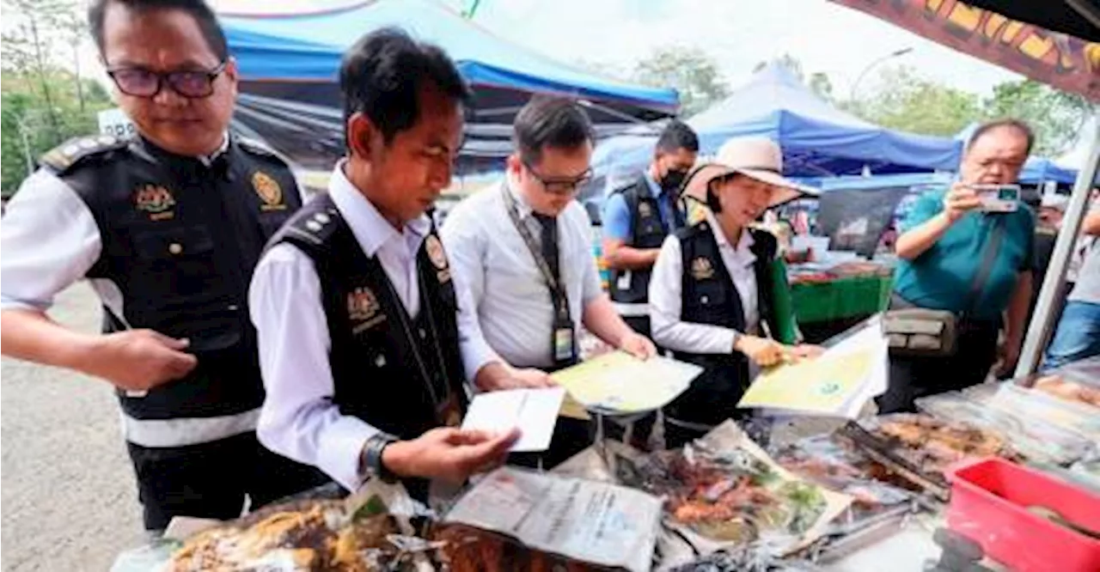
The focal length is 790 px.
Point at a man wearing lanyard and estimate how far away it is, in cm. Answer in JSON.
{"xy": [378, 293], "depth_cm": 118.3}
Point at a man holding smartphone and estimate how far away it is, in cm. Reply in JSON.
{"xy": [967, 267], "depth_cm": 215.1}
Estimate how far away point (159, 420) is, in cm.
137.3
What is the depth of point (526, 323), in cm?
189.6
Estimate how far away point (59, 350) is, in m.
1.222
